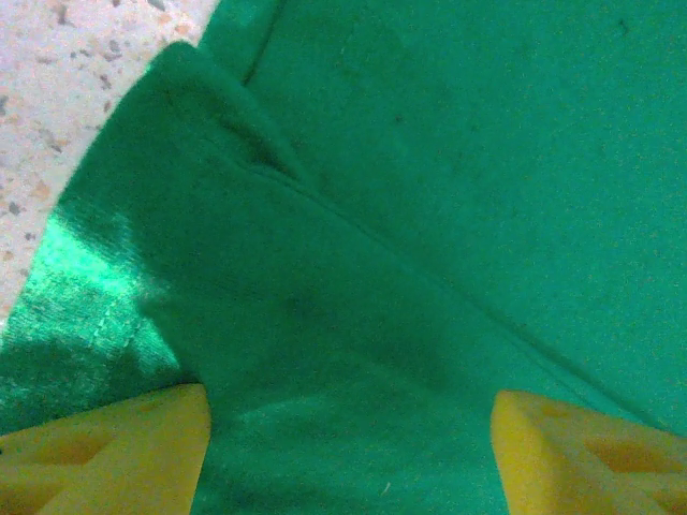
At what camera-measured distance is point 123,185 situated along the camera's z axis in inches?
3.10

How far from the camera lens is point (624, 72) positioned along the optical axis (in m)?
0.121

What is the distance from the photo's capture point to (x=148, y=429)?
2.76 inches

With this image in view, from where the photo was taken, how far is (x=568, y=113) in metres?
0.117

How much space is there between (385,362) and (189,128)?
7.1 cm

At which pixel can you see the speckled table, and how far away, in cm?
(43, 64), 7.4 cm

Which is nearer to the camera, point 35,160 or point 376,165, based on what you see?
point 35,160

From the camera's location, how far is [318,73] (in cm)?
9.0

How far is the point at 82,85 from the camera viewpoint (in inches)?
3.01

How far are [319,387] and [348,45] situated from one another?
0.260ft

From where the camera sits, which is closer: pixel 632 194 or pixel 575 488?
pixel 575 488

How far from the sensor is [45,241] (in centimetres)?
7.8

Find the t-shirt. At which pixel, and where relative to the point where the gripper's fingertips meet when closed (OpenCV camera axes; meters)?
[450,193], offset (0.026, -0.051, 0.015)

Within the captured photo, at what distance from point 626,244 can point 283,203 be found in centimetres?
11.4

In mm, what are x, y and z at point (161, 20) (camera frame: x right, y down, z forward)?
(-35, -45, 79)

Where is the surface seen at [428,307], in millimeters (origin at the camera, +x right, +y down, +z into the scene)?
(23, 13, 110)

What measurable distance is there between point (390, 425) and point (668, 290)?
113 millimetres

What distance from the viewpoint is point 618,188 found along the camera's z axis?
5.08 inches

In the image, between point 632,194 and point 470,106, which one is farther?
point 632,194
